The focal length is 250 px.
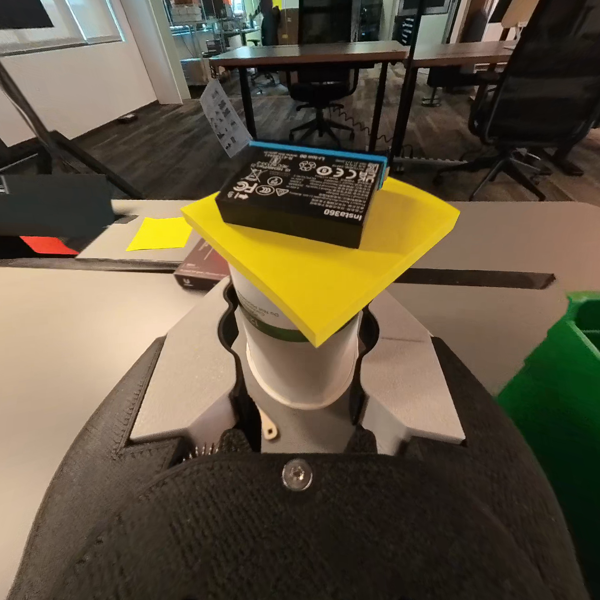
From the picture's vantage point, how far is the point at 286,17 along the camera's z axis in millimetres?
4265

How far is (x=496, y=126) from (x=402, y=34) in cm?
516.6

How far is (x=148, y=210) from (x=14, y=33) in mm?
3887

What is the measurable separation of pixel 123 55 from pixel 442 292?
532.4 centimetres

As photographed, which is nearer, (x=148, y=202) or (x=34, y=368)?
(x=34, y=368)

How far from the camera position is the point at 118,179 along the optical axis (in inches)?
61.98

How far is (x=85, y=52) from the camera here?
2987mm

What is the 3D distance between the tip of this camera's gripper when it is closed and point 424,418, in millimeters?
104

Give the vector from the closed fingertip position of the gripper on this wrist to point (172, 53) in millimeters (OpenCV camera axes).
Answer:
(-1940, -3746, 3693)

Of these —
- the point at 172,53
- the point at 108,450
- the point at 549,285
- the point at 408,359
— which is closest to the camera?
the point at 108,450

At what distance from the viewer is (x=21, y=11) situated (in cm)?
122.9

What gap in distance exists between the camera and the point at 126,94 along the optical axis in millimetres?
3567

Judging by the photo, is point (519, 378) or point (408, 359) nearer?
point (408, 359)

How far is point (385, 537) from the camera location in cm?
4.2

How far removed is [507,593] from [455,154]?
2.87 meters

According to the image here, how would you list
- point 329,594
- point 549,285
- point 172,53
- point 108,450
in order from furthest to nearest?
point 172,53, point 549,285, point 108,450, point 329,594

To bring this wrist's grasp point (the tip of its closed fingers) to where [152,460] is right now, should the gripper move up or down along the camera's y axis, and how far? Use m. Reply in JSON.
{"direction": "down", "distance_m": 0.049}

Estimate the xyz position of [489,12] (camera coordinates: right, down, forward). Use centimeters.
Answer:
(283.0, -429.5, 375.8)

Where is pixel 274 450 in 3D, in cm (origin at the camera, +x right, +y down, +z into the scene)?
(-1.7, 10.2, 17.1)

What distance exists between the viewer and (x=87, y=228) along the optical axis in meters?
0.39

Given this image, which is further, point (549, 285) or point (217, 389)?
point (549, 285)

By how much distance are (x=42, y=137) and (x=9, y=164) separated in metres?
1.33

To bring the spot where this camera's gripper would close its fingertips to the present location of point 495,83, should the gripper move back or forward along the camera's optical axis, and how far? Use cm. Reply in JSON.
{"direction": "forward", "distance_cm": 116.8}

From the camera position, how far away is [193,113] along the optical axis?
3.63 metres

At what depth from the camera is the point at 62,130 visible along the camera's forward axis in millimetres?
2798

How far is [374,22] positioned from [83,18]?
4.22 m

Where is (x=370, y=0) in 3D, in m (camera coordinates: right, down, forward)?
(1.138, -4.854, 4.083)
